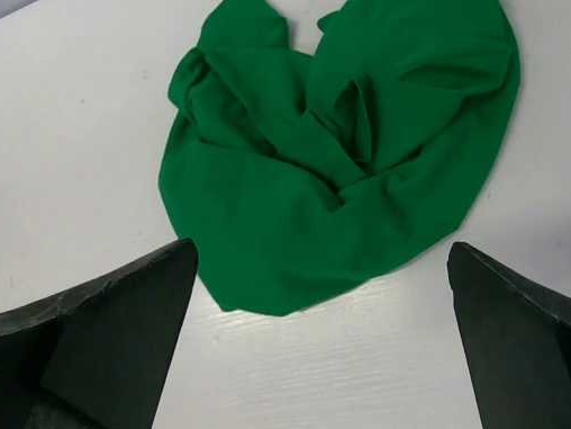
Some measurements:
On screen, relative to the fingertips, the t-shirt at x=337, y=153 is higher.
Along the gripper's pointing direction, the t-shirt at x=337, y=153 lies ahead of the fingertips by 0.170 meters.
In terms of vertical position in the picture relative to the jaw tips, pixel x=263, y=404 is further down.
